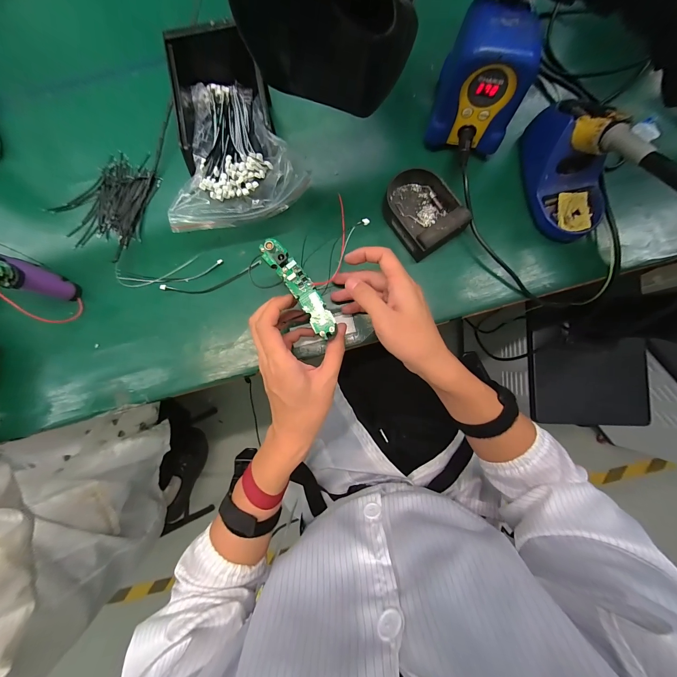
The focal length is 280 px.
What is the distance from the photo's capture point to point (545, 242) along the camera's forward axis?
399 millimetres

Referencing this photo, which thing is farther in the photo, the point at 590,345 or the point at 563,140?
the point at 590,345

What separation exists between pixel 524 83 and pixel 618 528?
0.436 meters

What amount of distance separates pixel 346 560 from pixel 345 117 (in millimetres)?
544

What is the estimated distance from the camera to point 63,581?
1.649 ft

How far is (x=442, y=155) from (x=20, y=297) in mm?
610

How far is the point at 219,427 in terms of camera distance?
1.143 m

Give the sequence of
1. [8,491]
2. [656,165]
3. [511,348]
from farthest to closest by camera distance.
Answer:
[511,348] > [8,491] > [656,165]

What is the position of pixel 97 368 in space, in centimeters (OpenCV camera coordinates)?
(-31.1, 3.9, 36.8)

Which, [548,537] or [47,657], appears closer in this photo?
[548,537]

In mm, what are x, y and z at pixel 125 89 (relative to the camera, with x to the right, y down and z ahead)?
(-317, -370, 424)

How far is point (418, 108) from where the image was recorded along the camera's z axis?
0.399 m

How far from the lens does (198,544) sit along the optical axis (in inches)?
12.95

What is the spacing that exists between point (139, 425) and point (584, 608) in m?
0.738

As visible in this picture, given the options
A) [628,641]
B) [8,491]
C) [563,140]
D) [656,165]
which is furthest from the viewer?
[8,491]

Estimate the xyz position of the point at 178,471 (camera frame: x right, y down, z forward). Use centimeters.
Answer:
(-47.9, 39.8, 85.2)

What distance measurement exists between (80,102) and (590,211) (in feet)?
2.376

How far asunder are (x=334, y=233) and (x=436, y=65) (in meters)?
0.275

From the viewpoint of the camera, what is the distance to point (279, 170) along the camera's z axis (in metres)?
0.319

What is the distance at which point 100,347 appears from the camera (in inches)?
14.65

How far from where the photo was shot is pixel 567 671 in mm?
161

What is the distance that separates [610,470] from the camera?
1067mm

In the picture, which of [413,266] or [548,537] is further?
[413,266]
